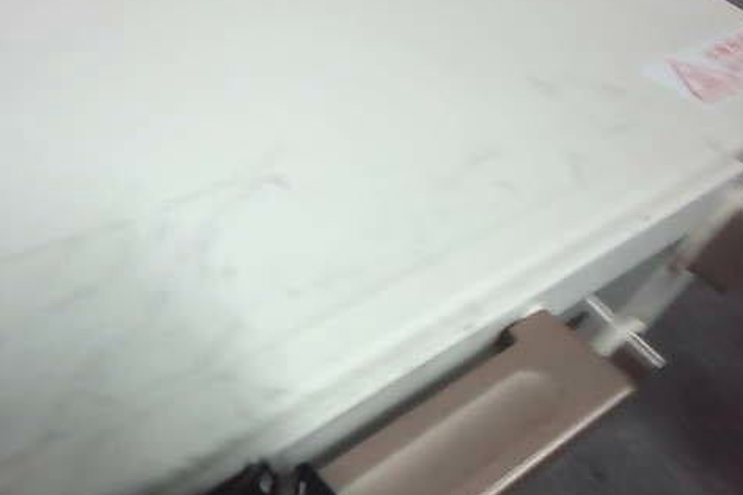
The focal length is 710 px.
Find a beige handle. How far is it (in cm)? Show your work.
Position in the image: (429, 469)
Edges: (445, 388), (514, 478)
Size in pixels = √((514 − 445)² + (478 − 388)²) = 113 px
True size ≈ 2.2 cm
Depth = focal length × true size / size in pixels = 710 × 2.2 / 113 = 13.8 cm
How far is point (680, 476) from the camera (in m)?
0.364
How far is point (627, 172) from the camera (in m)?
0.177
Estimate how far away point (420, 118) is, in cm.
18.1
